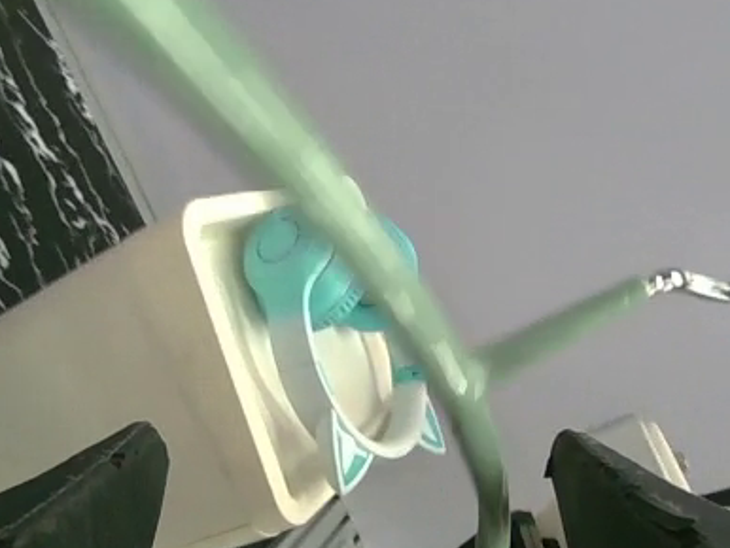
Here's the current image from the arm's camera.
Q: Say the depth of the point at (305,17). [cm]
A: I'd estimate 83.4 centimetres.
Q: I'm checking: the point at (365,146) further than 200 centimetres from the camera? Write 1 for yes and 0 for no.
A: 0
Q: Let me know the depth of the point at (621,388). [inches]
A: Approximately 30.7 inches.
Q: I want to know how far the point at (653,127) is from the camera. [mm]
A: About 731 millimetres from the camera.
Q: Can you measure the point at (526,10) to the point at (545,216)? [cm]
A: It comes to 20.5 centimetres.
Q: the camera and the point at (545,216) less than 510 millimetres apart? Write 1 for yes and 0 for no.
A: 0
